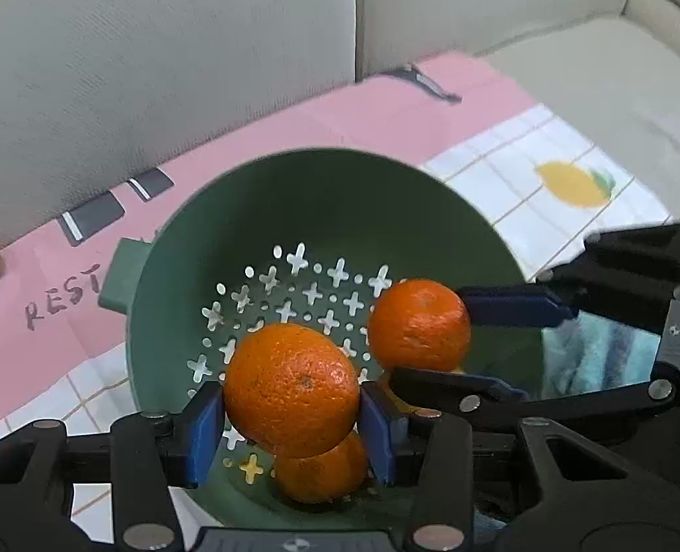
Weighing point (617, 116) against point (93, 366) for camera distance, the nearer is point (93, 366).
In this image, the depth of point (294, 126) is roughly 37.1 centimeters.
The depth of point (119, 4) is 25.3 centimeters.
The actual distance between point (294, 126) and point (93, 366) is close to 23.3 centimeters.
